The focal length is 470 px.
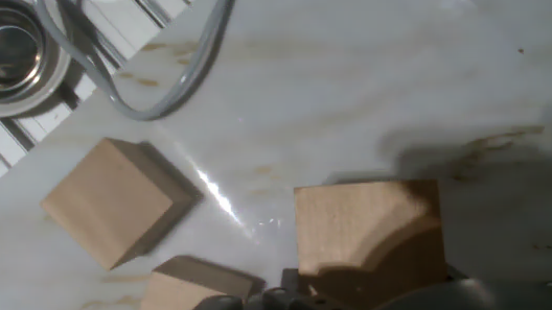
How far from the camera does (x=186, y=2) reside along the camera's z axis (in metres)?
0.360

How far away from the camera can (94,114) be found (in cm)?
35.5

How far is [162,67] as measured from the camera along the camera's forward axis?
35.5cm

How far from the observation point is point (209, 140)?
351mm

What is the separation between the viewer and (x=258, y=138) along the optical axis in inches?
13.75

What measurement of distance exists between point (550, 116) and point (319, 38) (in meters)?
0.177

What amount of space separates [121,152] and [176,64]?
9.2 cm

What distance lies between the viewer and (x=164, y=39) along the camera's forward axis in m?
0.357

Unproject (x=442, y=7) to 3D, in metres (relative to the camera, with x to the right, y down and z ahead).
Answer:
(0.123, -0.109, 0.351)

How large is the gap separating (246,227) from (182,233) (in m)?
0.047

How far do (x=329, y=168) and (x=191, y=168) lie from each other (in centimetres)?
10.2

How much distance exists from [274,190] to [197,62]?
0.106 meters

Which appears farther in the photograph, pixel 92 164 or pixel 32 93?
pixel 32 93

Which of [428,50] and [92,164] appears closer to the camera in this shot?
[92,164]

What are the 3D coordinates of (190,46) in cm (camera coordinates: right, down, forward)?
(-6.3, -8.1, 35.5)

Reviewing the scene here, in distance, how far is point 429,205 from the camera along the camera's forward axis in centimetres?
16.2

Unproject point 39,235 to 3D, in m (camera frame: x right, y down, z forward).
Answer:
(-0.174, 0.059, 0.350)

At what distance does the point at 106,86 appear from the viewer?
0.347 meters

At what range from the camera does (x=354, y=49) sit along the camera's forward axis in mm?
351

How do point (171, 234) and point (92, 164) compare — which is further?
point (171, 234)

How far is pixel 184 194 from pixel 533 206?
0.251 meters
